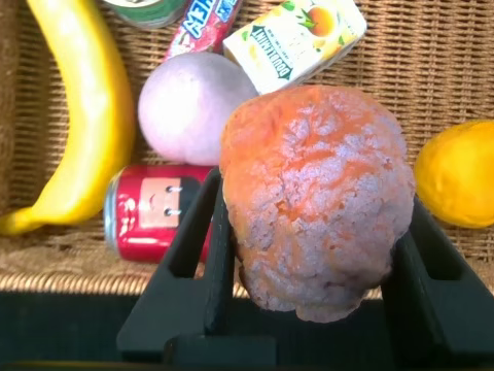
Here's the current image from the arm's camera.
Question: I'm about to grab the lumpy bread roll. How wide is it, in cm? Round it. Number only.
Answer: 5

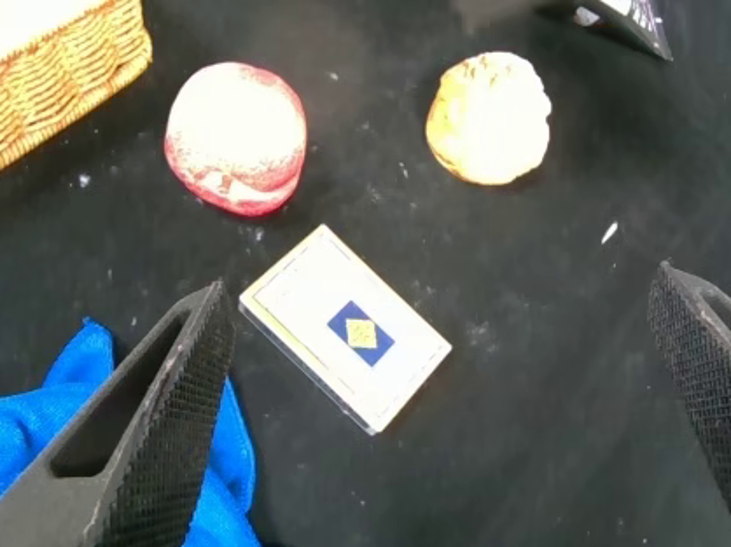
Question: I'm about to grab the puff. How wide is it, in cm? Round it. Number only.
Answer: 7

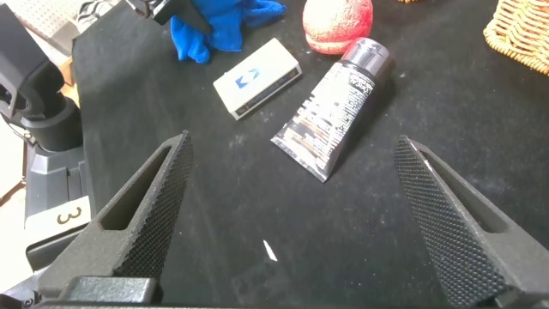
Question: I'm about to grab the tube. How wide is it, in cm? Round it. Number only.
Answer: 5

